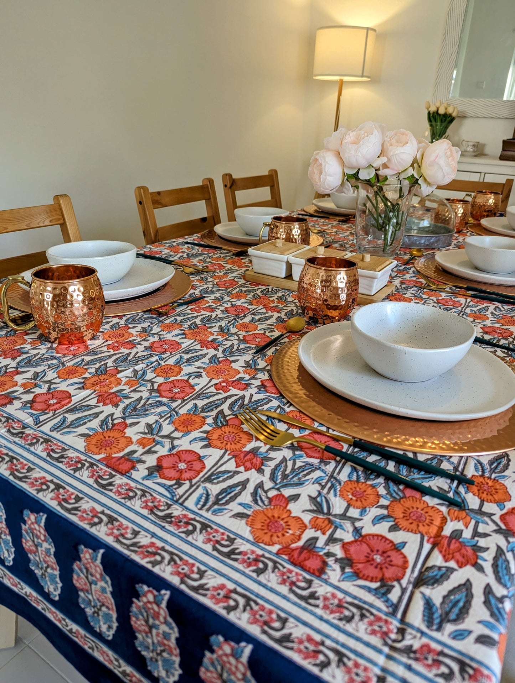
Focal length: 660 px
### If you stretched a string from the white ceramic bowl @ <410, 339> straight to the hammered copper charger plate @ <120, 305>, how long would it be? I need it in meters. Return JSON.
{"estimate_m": 0.443}

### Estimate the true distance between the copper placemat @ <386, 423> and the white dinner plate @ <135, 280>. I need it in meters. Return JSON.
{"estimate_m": 0.539}

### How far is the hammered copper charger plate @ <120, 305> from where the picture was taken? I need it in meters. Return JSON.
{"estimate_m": 1.020}

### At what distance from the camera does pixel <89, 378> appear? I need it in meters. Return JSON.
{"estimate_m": 0.811}

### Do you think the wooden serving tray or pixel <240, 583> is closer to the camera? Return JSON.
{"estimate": "pixel <240, 583>"}

